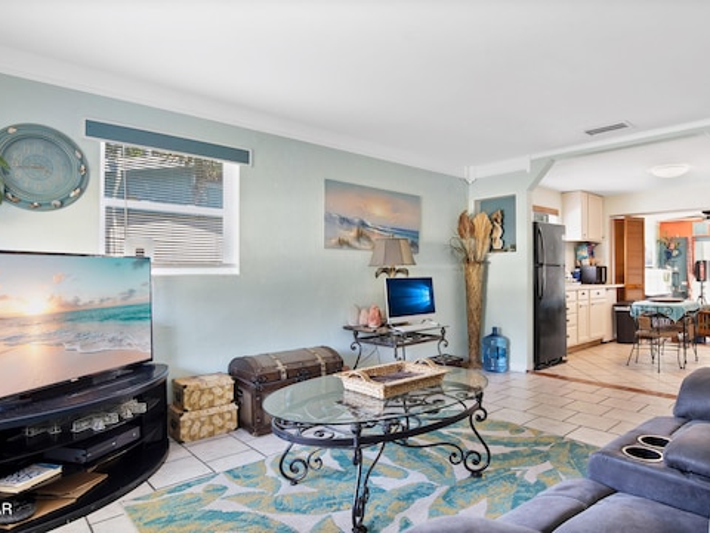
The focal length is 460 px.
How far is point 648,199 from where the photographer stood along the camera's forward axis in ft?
23.0

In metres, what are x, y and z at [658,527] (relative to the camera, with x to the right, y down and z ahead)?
(0.90, 0.77, 1.31)

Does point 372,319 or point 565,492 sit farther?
point 372,319

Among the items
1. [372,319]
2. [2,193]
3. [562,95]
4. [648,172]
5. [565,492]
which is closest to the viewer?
[565,492]

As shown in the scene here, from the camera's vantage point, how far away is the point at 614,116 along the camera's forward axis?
376 centimetres

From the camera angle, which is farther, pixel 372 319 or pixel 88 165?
pixel 372 319

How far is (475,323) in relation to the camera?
5.53 metres

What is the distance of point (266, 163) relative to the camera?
396 centimetres

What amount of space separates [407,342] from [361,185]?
64.4 inches

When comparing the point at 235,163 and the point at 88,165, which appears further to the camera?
the point at 235,163

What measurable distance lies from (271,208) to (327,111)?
92cm

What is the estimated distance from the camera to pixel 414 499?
7.73ft

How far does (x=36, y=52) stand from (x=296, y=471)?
2.90 metres

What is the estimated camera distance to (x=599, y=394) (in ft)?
13.9

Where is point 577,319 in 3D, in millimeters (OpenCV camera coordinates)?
(3315, 781, 6671)

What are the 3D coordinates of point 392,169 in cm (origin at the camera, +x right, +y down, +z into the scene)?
(41, -104, 495)

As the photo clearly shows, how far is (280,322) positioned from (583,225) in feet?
17.6

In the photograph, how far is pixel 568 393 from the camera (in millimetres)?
4319

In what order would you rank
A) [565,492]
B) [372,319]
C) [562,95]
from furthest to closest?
[372,319] > [562,95] > [565,492]

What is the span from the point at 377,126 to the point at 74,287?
2.69 metres

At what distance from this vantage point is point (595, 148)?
454 cm

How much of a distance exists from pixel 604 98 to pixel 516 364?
122 inches

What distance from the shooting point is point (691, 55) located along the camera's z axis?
2.67 metres
